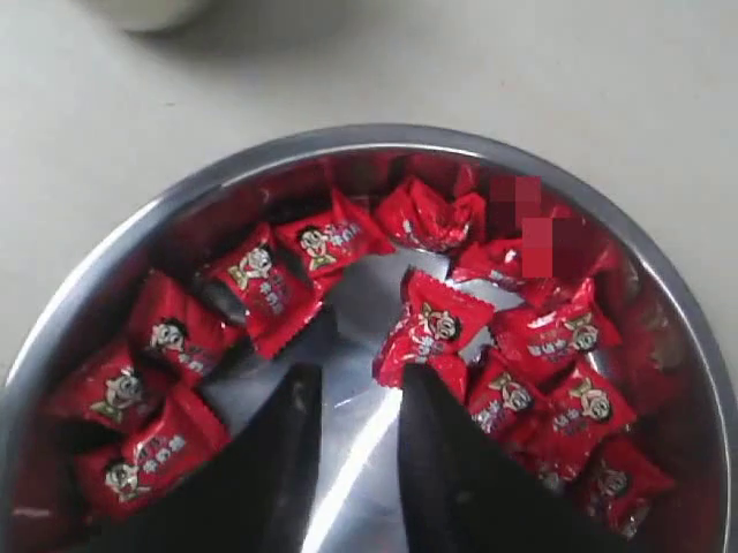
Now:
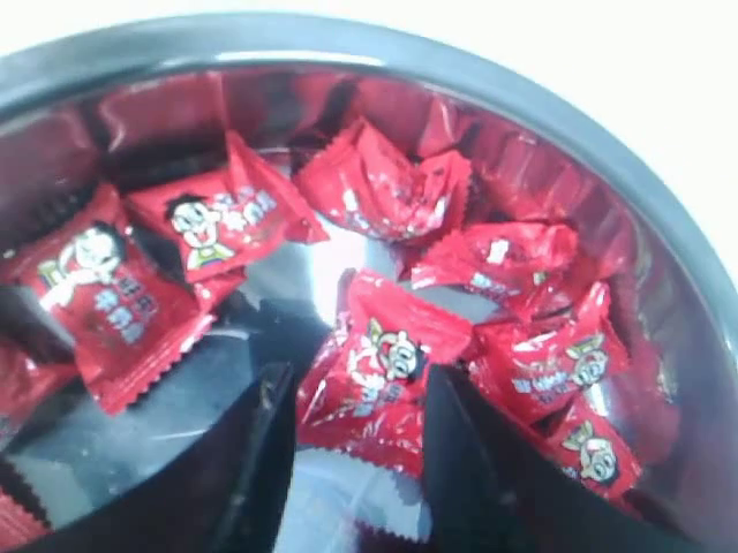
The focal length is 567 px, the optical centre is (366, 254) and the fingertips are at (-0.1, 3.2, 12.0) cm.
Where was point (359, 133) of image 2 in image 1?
[410, 184]
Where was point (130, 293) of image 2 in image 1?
[278, 284]
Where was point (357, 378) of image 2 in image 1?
[415, 340]
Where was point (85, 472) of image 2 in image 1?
[248, 398]
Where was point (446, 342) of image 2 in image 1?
[476, 318]
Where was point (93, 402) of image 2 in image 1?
[255, 352]
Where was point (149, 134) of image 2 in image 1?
[288, 193]
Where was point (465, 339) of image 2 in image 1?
[489, 316]
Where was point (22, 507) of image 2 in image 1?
[213, 416]
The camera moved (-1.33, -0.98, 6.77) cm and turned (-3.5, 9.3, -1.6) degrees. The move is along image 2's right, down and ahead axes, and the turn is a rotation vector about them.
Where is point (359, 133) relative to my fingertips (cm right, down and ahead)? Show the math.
In image 1: (410, 184)
Lens distortion: small
Corrected for the turn = (410, 184) rotated by (3.5, -9.3, 1.6) degrees = (320, 148)
Parallax in x = 320 − 359 = -39 px
Pixels from centre = 320 − 366 = -46 px
Depth = (focal length × move right − pixels from centre × move ahead) / parallax = (567 × (-1.33) − (-46) × 6.77) / (-39) = (-754.11 − (-311.42)) / (-39) = -442.69 / (-39) = 11.4 cm
Right of the camera = (x − centre x) × depth / focal length = (359 − 366) × 11.4 / 567 = -0.1 cm
Down from the camera = (y − centre y) × depth / focal length = (133 − 254) × 11.4 / 567 = -2.4 cm
From the fingertips = (right, down, depth) − fingertips = (-0.1, -2.4, 11.4) − (-0.1, 3.2, 12.0) = (0.0, -5.6, -0.6) cm
Between the fingers? no
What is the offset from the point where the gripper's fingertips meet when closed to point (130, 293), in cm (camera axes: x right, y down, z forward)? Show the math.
In image 1: (278, 284)
Lens distortion: small
Corrected for the turn = (278, 284) rotated by (3.5, -9.3, 1.6) degrees = (180, 246)
Parallax in x = 180 − 130 = 50 px
Pixels from centre = 180 − 366 = -186 px
Depth = (focal length × move right − pixels from centre × move ahead) / parallax = (567 × (-1.33) − (-186) × 6.77) / 50 = (-754.11 − (-1259.22)) / 50 = 505.11 / 50 = 10.1 cm
Right of the camera = (x − centre x) × depth / focal length = (130 − 366) × 10.1 / 567 = -4.2 cm
Down from the camera = (y − centre y) × depth / focal length = (293 − 254) × 10.1 / 567 = 0.7 cm
From the fingertips = (right, down, depth) − fingertips = (-4.2, 0.7, 10.1) − (-0.1, 3.2, 12.0) = (-4.1, -2.5, -1.9) cm
Between the fingers? no
